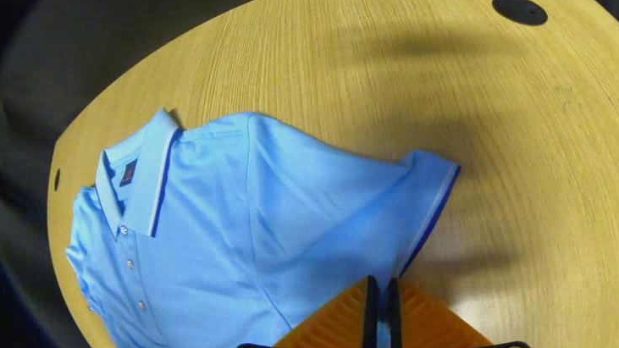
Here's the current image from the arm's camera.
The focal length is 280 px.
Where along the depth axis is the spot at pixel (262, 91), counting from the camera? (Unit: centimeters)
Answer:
about 20.8cm
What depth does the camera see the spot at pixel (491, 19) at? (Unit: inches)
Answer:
about 6.1in
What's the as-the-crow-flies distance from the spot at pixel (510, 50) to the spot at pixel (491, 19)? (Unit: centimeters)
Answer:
about 4.4cm
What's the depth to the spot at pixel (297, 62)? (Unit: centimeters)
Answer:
about 20.4cm
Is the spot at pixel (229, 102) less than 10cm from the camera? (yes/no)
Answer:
no
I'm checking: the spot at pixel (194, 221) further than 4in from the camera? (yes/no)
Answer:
yes
